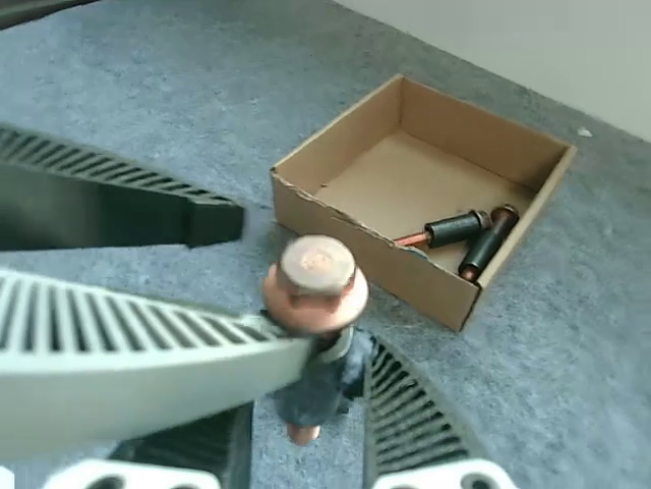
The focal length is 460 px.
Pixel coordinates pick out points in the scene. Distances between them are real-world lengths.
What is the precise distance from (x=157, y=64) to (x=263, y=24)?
0.499 feet

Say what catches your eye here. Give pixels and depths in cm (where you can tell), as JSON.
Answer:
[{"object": "black sleeve", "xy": [323, 380], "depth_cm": 10.8}, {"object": "box", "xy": [356, 246]}]

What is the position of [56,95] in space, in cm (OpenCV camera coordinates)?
(-28.5, -15.1, 46.6)

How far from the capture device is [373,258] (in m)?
0.277

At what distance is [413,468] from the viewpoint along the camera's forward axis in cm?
7.9

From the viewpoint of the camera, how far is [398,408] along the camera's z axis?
0.307 feet

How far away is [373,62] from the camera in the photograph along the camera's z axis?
519 mm

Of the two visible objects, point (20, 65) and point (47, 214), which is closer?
point (47, 214)

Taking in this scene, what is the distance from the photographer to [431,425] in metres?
0.088

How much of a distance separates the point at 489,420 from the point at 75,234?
220mm

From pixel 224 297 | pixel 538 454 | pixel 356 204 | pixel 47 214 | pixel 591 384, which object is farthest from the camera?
pixel 356 204

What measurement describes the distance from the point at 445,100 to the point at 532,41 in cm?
14.7

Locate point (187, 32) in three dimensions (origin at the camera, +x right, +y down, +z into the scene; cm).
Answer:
(-18.5, -26.2, 56.9)

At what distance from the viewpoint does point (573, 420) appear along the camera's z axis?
0.804 ft

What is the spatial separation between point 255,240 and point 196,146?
0.132 metres

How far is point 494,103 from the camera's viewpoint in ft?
1.507

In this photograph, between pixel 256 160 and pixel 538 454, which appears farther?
pixel 256 160

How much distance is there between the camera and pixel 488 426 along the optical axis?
24.3 centimetres
